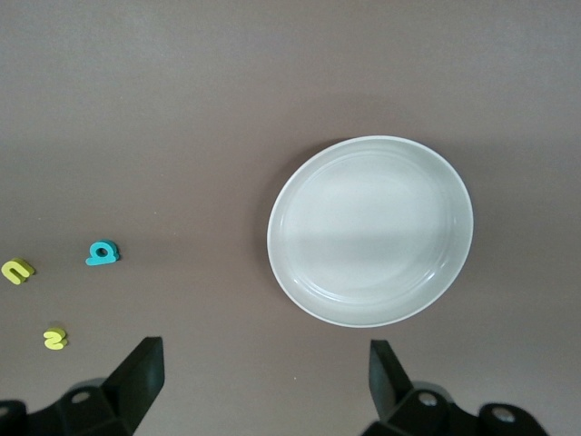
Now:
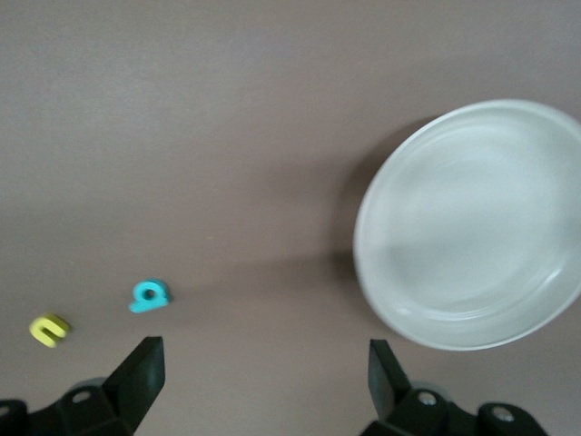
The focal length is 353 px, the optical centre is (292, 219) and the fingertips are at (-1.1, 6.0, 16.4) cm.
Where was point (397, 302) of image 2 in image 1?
[301, 284]
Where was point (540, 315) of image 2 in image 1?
[417, 305]
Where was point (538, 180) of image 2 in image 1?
[426, 199]
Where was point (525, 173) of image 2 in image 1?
[415, 192]
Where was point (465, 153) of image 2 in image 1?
[366, 171]
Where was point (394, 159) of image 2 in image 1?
[302, 170]
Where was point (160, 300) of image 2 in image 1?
[110, 257]
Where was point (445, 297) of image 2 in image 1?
[341, 284]
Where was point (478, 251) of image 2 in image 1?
[372, 251]
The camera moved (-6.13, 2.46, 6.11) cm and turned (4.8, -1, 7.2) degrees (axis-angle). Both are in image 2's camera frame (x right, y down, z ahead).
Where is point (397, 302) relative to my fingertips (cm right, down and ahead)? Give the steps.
In image 1: (301, 284)
Lens distortion: small
Without the rotation = (301, 284) rotated by (-4.8, 1, -7.2) degrees = (318, 313)
Parallax in x = 318 - 397 = -79 px
Pixels from centre = 318 - 292 = 26 px
Depth = (focal length * move right - pixels from centre * move ahead) / parallax = (353 * (-6.13) - 26 * 6.11) / (-79) = (-2163.89 - 158.86) / (-79) = -2322.75 / (-79) = 29.4 cm
Right of the camera = (x - centre x) * depth / focal length = (397 - 292) * 29.4 / 353 = 8.7 cm
Down from the camera = (y - centre y) * depth / focal length = (302 - 219) * 29.4 / 353 = 6.9 cm
Offset = (right, down, depth) - fingertips = (8.7, 6.9, 29.4) - (-1.1, 6.0, 16.4) = (9.8, 0.9, 13.0) cm
Is that point where the fingertips would close? no
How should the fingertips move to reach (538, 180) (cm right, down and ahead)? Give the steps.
In image 1: (426, 199)
Lens distortion: small
Without the rotation = (426, 199) rotated by (-4.8, 1, -7.2) degrees = (431, 211)
Parallax in x = 431 - 538 = -107 px
Pixels from centre = 431 - 292 = 139 px
Depth = (focal length * move right - pixels from centre * move ahead) / parallax = (353 * (-6.13) - 139 * 6.11) / (-107) = (-2163.89 - 849.29) / (-107) = -3013.18 / (-107) = 28.2 cm
Right of the camera ~ 20.0 cm
Down from the camera ~ -3.2 cm
Offset = (right, down, depth) - fingertips = (20.0, -3.2, 28.2) - (-1.1, 6.0, 16.4) = (21.1, -9.2, 11.8) cm
Is that point where the fingertips would close? no
